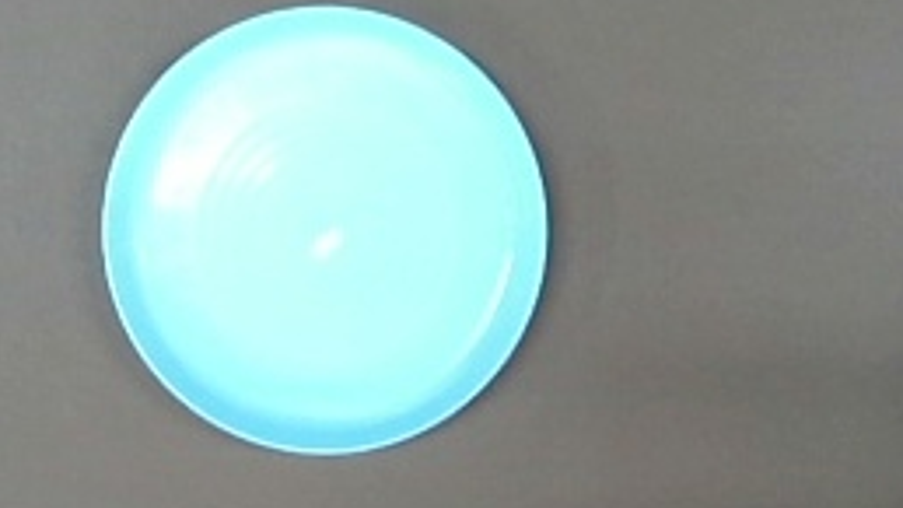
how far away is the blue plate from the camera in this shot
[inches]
About 22.8 in
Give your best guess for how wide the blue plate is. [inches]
About 7.4 in
